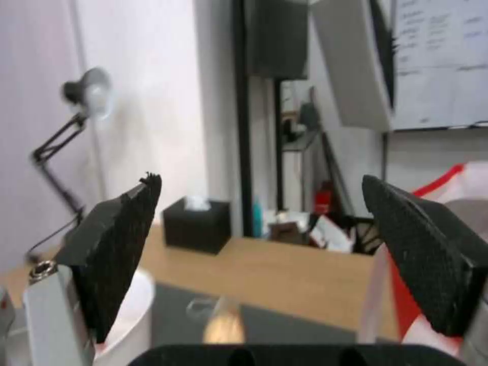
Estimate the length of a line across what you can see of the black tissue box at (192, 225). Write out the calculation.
Physical size ≈ 21.4 cm
Edges: (164, 223), (230, 228)
Size in pixels = √((230 − 164)² + (228 − 223)²) = 66 px
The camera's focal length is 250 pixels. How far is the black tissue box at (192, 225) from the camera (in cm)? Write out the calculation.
Distance = focal length × physical size ÷ size in pixels = 250 × 21.4 ÷ 66 = 81.1 cm
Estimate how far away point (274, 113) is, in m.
1.359
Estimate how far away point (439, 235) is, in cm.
7.8
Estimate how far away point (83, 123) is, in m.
0.784
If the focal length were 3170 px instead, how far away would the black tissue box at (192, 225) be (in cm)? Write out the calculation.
Distance = focal length × physical size ÷ size in pixels = 3170 × 21.4 ÷ 66 = 1027.8 cm
